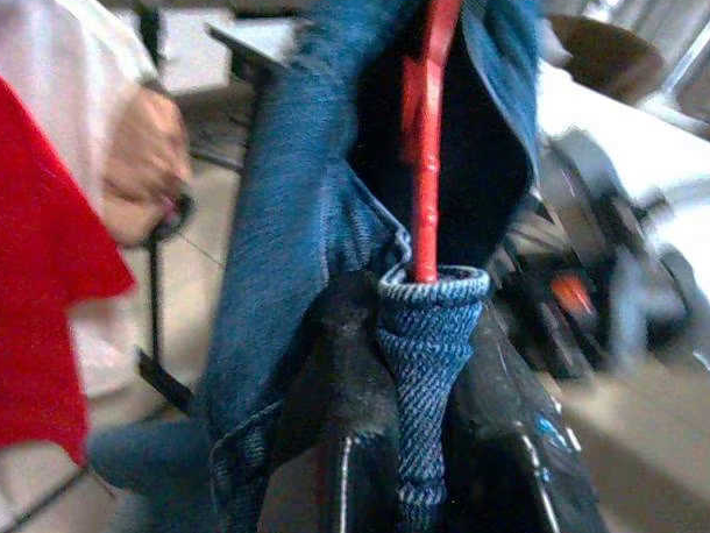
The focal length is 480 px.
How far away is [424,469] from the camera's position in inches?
2.38

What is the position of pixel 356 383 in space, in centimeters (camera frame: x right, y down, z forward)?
(0.0, 1.5, 6.0)

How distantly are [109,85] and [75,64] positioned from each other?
0.030 m

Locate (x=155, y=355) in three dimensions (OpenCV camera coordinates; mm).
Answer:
(-382, 171, 900)

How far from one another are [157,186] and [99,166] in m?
0.056

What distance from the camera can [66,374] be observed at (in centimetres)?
58.6

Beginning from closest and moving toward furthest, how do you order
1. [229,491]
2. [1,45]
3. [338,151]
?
1. [229,491]
2. [338,151]
3. [1,45]

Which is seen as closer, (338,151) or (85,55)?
(338,151)

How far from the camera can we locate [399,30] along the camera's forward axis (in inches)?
4.38

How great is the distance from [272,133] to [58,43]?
0.408 metres

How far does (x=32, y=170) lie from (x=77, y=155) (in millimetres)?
60

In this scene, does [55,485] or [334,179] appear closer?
[334,179]

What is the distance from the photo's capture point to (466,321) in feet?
0.208

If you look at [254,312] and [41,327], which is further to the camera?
[41,327]

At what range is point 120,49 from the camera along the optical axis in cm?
41.8

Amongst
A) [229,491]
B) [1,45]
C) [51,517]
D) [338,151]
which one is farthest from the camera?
[51,517]

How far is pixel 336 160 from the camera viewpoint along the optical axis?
10.8 cm

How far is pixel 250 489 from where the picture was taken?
78mm

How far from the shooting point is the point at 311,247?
9.6cm

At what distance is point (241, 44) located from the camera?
0.621m

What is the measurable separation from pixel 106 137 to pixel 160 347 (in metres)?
0.530

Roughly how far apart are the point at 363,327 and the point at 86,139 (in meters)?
0.476

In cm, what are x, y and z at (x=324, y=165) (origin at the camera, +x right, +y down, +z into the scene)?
(-0.7, -2.2, 10.5)
